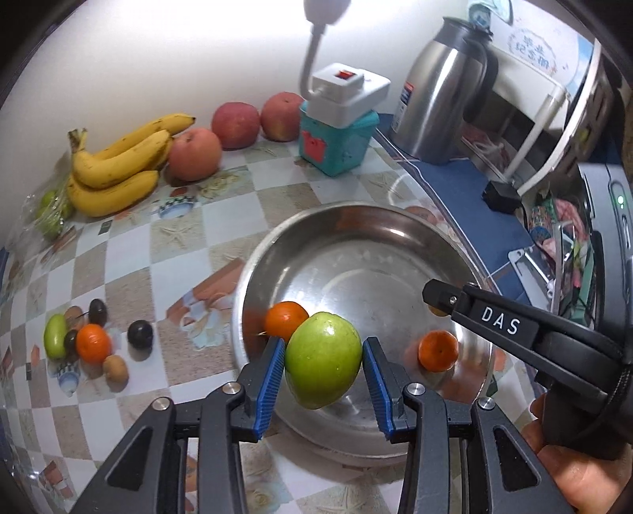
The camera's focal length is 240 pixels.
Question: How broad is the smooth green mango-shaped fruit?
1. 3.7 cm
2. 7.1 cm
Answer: 1. 3.7 cm

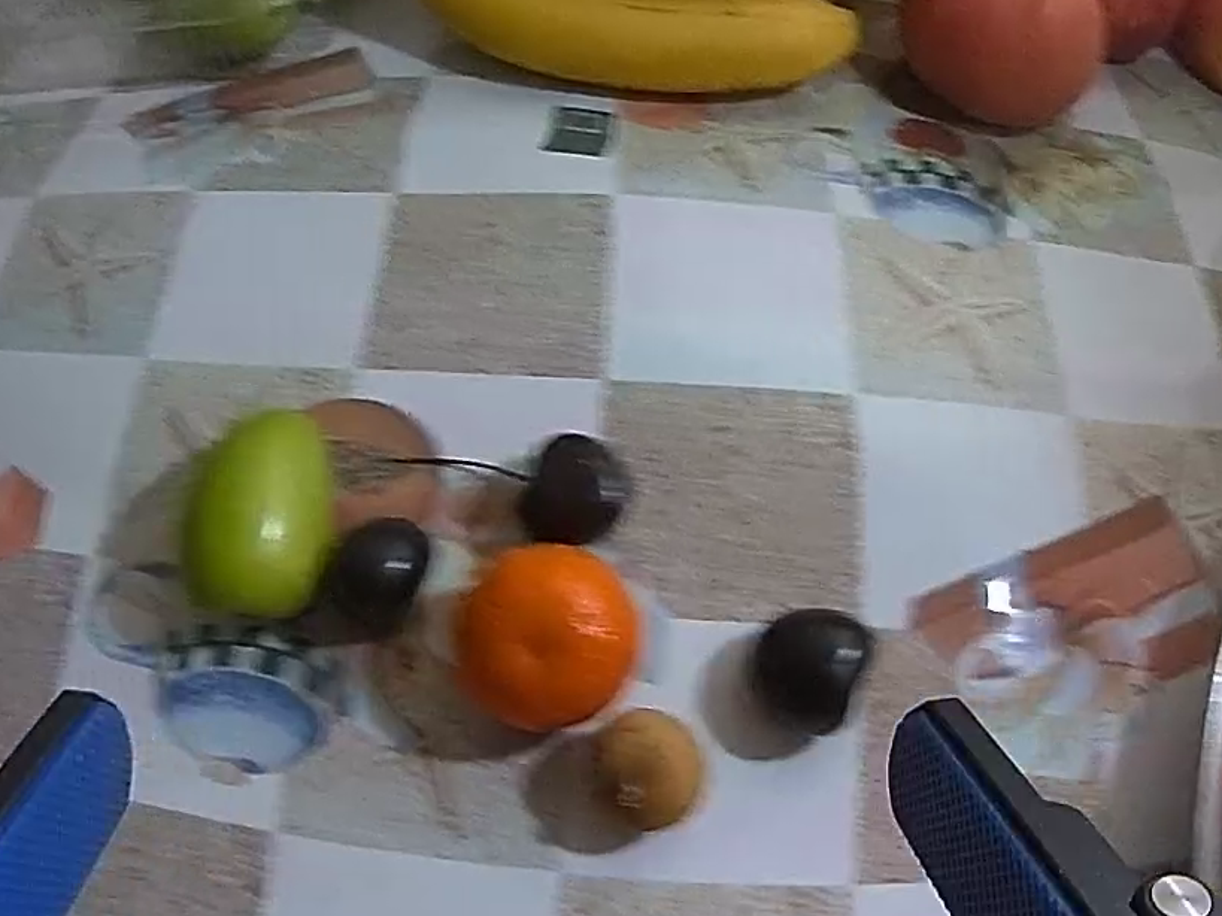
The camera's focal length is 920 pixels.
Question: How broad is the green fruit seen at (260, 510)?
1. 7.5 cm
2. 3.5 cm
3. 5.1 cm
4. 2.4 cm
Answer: 2. 3.5 cm

